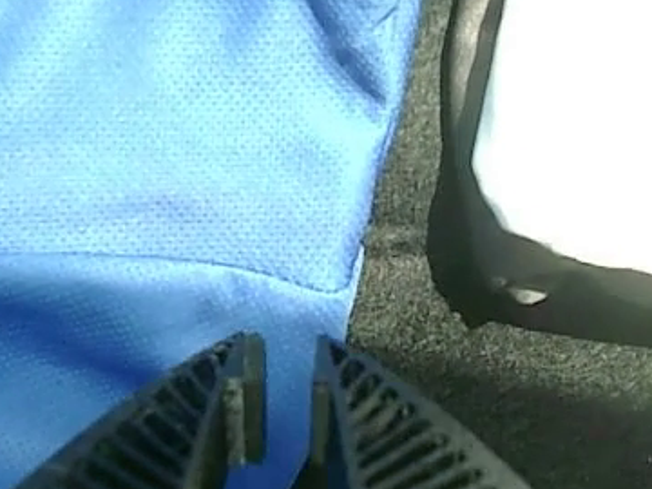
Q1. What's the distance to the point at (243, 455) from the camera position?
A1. 5 inches

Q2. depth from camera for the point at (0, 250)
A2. 6 inches

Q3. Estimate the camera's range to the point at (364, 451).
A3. 4 inches

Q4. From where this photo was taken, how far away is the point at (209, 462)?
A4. 4 inches

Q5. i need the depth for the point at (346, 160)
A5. 6 inches

